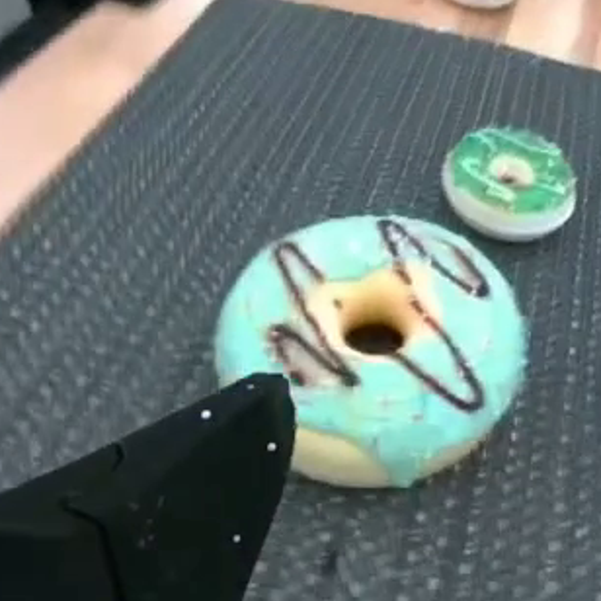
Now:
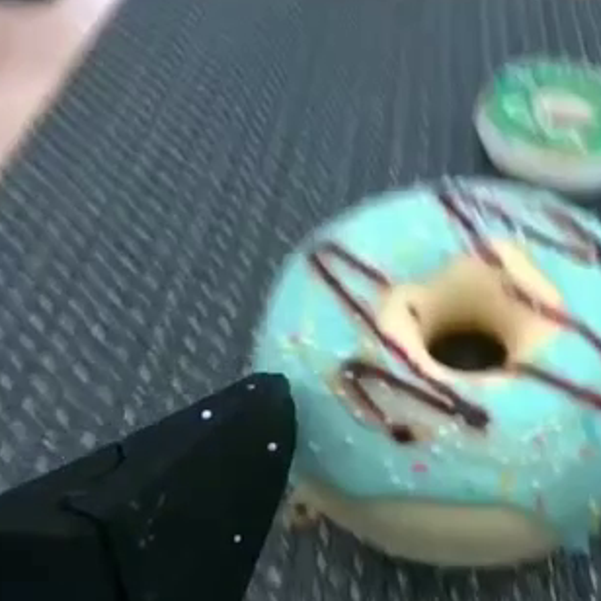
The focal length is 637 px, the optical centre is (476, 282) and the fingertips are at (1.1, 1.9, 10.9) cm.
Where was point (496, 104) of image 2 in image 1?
[460, 156]
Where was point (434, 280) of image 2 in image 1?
[356, 283]
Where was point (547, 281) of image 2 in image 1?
[436, 300]
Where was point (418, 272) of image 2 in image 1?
[345, 275]
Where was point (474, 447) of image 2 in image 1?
[341, 397]
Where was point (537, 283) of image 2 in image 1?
[429, 300]
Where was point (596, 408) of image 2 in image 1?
[434, 391]
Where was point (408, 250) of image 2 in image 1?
[342, 258]
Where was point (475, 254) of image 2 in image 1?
[392, 271]
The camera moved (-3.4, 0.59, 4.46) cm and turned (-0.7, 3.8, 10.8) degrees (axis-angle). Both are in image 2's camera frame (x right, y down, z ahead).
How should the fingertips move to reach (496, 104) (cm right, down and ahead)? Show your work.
Same point in image 1: (460, 156)
Lens distortion: small
Corrected for the turn = (460, 156) rotated by (0.7, -3.8, -10.8) degrees = (393, 157)
Shift in x = 393 - 496 = -103 px
Pixels from centre = 393 - 476 = -83 px
Depth = (focal length · move right - pixels from centre · move ahead) / shift = (637 · (-3.4) - (-83) · 4.46) / (-103) = (-2165.8 - (-370.18)) / (-103) = -1795.62 / (-103) = 17.4 cm
Right of the camera = (x - centre x) · depth / focal length = (496 - 476) · 17.4 / 637 = 0.5 cm
Down from the camera = (y - centre y) · depth / focal length = (104 - 282) · 17.4 / 637 = -4.9 cm
Offset = (right, down, depth) - fingertips = (0.5, -4.9, 17.4) - (1.1, 1.9, 10.9) = (-0.6, -6.8, 6.5) cm
Is that point where the fingertips would close? no
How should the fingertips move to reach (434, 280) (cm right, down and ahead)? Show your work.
Same point in image 1: (356, 283)
Lens distortion: small
Corrected for the turn = (356, 283) rotated by (0.7, -3.8, -10.8) degrees = (314, 302)
Shift in x = 314 - 434 = -120 px
Pixels from centre = 314 - 476 = -162 px
Depth = (focal length · move right - pixels from centre · move ahead) / shift = (637 · (-3.4) - (-162) · 4.46) / (-120) = (-2165.8 - (-722.52)) / (-120) = -1443.28 / (-120) = 12.0 cm
Right of the camera = (x - centre x) · depth / focal length = (434 - 476) · 12.0 / 637 = -0.8 cm
Down from the camera = (y - centre y) · depth / focal length = (280 - 282) · 12.0 / 637 = 0.0 cm
Offset = (right, down, depth) - fingertips = (-0.8, 0.0, 12.0) - (1.1, 1.9, 10.9) = (-1.9, -1.9, 1.1) cm
Is that point where the fingertips would close? no
